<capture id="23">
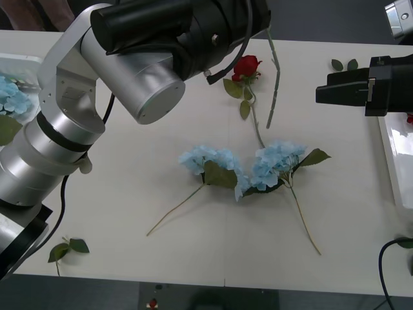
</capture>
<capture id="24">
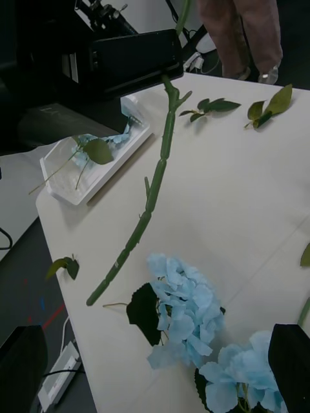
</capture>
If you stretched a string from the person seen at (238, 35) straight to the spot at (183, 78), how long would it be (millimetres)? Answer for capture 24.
about 1020 mm
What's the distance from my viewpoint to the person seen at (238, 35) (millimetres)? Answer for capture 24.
about 1518 mm
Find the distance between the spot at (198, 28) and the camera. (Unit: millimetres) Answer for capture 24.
about 2452 mm
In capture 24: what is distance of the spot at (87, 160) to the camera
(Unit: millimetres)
about 888 mm
